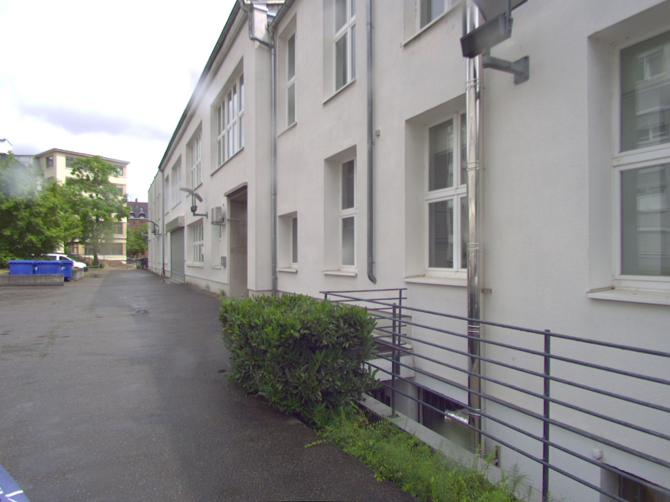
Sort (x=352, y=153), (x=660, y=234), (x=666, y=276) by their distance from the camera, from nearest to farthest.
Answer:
(x=666, y=276) → (x=660, y=234) → (x=352, y=153)

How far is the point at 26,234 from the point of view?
88.1 feet

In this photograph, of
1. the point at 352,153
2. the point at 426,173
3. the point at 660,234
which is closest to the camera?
the point at 660,234

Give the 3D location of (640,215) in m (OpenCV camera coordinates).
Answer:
(3.20, -0.36, 4.58)

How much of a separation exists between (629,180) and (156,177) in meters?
37.9

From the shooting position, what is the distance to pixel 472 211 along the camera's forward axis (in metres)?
5.06

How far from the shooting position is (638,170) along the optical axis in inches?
179

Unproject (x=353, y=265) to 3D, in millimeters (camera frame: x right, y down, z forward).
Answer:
(371, 281, 8717)

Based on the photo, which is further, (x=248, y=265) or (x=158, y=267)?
(x=158, y=267)

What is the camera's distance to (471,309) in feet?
17.6

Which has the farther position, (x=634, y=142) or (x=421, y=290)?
(x=421, y=290)

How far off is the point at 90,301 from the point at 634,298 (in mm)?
14406

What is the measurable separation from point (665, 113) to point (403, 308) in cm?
384

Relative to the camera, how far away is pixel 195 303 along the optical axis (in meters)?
12.3

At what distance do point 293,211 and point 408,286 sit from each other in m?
5.50

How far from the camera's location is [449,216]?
24.8 feet

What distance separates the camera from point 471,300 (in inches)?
213

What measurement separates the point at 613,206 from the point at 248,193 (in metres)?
9.47

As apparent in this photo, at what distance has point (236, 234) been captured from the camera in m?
14.2

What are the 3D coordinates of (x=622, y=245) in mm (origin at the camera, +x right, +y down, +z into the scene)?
(2807, -54, 4254)

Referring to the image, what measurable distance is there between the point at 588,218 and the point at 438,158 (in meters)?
3.45

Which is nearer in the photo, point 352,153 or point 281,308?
point 352,153

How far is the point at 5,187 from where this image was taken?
2653cm
